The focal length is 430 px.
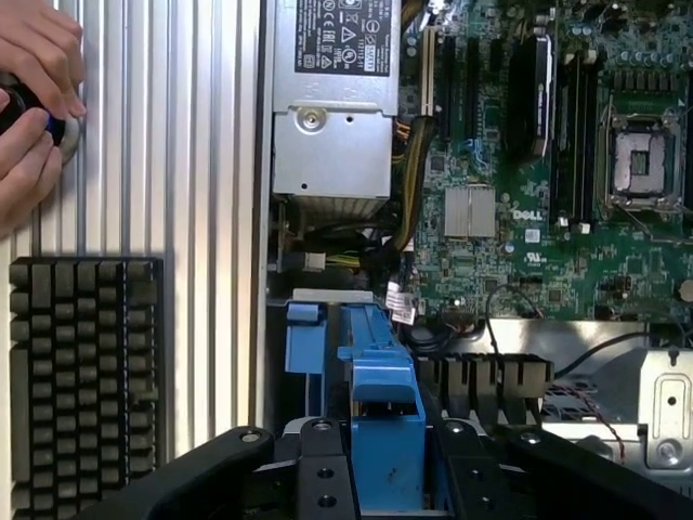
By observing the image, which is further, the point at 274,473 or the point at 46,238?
the point at 46,238

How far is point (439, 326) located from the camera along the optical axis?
0.380 metres

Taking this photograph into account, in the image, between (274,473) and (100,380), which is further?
(100,380)

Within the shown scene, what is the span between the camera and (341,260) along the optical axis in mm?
303

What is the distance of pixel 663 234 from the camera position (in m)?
0.383

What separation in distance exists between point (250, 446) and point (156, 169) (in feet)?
1.171

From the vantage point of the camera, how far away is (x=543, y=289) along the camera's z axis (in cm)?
38.2

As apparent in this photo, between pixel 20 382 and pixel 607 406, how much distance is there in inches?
19.09

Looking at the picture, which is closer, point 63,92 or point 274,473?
point 274,473

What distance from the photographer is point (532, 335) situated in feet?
1.294

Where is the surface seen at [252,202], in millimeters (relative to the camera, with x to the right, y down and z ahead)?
(-87, -59, 398)

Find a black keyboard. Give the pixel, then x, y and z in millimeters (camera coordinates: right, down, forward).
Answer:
(81,378), at (-225, 97, 359)

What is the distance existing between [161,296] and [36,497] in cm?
20.0

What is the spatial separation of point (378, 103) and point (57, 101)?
0.295 m

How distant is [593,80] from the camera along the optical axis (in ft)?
1.221

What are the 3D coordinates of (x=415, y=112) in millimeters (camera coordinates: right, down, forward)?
(61, -134, 372)

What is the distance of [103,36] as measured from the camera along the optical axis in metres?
0.389

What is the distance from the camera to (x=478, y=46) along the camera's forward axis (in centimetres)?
37.0
